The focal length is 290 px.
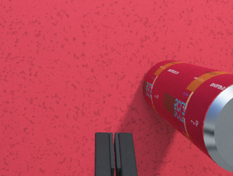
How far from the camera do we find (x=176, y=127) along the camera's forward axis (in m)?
0.205

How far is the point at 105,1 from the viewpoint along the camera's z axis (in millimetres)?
264

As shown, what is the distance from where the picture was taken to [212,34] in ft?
0.942

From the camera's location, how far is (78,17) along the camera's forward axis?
26.2 cm

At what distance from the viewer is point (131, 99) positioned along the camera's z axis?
0.935 ft

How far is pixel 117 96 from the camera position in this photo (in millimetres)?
282

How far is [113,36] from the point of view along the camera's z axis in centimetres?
27.1

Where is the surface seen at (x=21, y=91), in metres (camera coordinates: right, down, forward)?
(-0.090, 0.003, 0.265)

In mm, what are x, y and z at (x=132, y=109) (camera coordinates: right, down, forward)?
(16, 21, 287)

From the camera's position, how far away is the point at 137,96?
0.937 feet

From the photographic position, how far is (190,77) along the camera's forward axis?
19.7 cm
